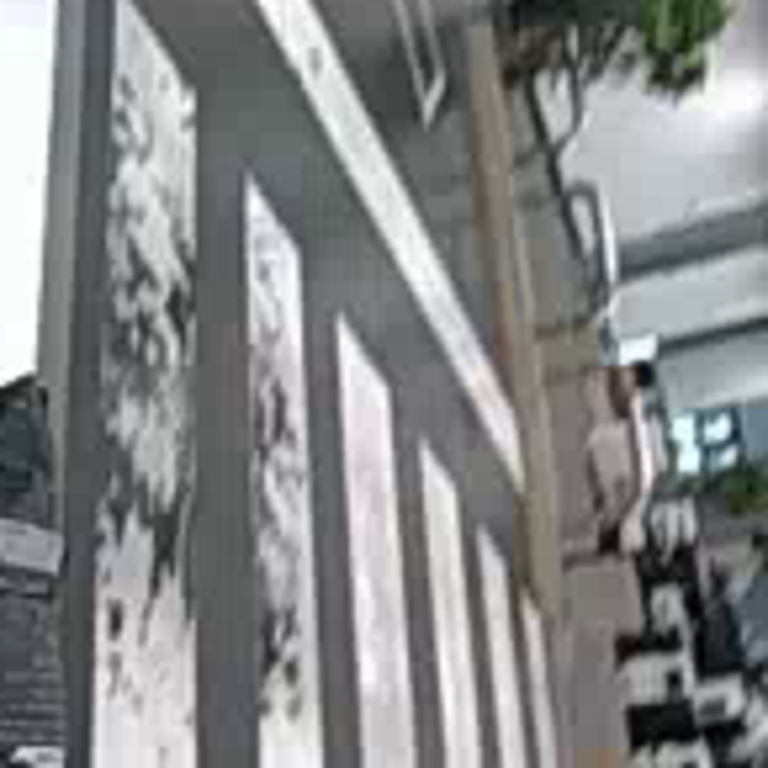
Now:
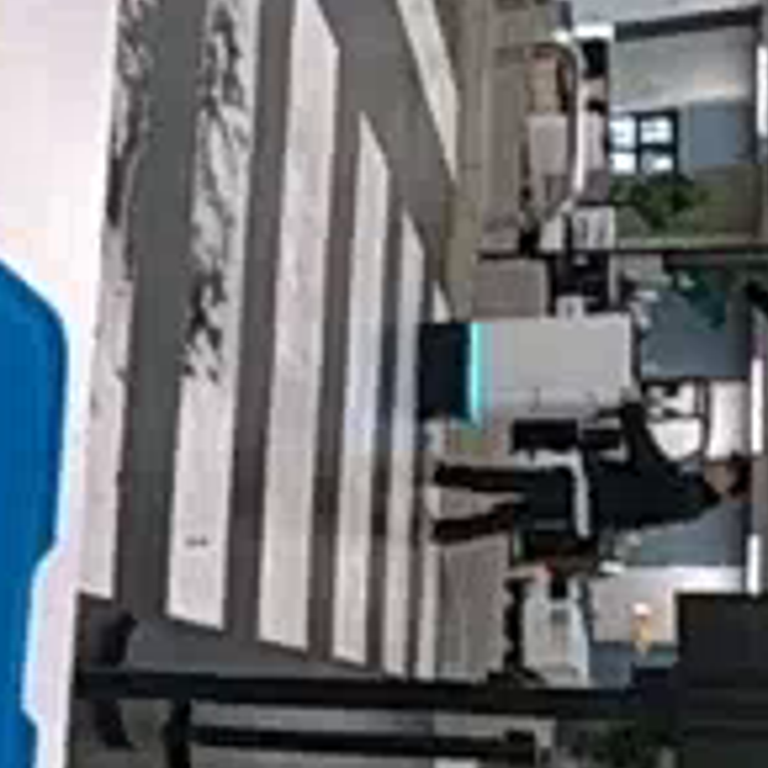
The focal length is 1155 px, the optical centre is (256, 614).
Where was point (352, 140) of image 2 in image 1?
[413, 469]
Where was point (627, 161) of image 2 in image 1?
[693, 457]
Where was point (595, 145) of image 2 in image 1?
[658, 447]
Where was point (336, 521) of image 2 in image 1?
out of view
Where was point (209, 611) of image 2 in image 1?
out of view
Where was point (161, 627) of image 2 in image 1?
out of view
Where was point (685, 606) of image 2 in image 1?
out of view
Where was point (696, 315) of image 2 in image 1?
out of view
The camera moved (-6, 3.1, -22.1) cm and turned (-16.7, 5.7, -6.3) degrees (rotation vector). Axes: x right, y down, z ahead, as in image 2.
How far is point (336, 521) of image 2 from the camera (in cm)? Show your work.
Same point in image 1: out of view, so can't triangulate
Estimated depth ~ 445.8 cm
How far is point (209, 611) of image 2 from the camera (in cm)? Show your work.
Same point in image 1: out of view, so can't triangulate
Estimated depth ~ 318.0 cm
